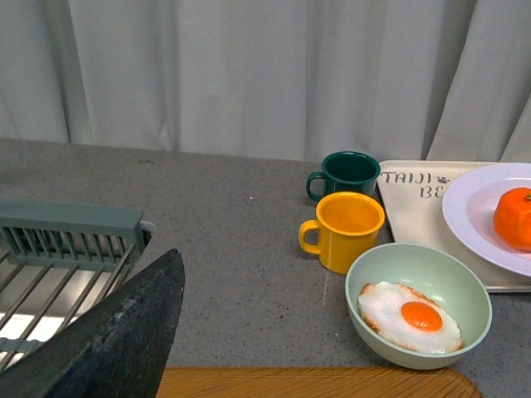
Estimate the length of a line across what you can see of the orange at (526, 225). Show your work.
Actual size ≈ 7.8 cm
Endpoints: (526, 188), (526, 250)
Apparent size = 250 - 188 = 62 px
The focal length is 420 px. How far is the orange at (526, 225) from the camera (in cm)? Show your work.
Depth = focal length × actual size / apparent size = 420 × 7.8 / 62 = 52.8 cm
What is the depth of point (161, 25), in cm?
59.4
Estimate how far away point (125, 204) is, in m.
0.575
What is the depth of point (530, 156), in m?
0.674
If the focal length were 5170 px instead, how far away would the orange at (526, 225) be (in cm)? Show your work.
Depth = focal length × actual size / apparent size = 5170 × 7.8 / 62 = 650.4 cm
